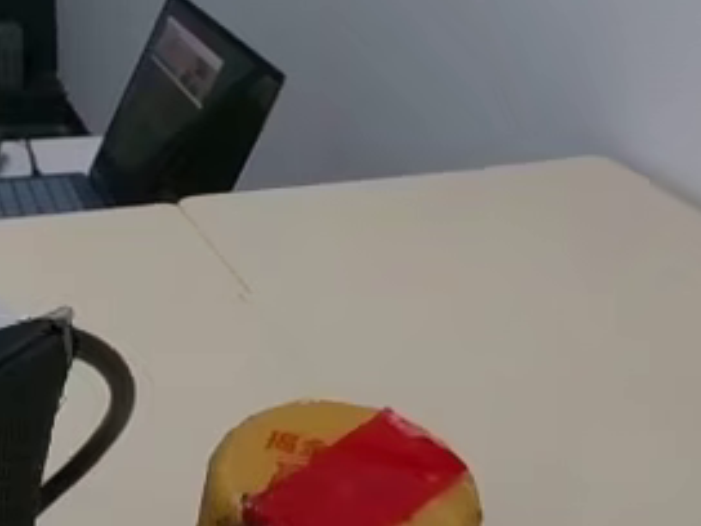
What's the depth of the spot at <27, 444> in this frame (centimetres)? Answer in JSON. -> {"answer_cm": 9}
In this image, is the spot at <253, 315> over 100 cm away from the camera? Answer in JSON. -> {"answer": false}
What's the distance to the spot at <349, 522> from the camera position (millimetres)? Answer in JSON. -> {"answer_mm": 92}
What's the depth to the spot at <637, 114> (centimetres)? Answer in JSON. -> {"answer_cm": 83}
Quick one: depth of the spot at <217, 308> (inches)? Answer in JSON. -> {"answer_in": 23}
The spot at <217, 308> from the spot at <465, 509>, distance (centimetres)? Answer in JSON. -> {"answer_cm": 49}
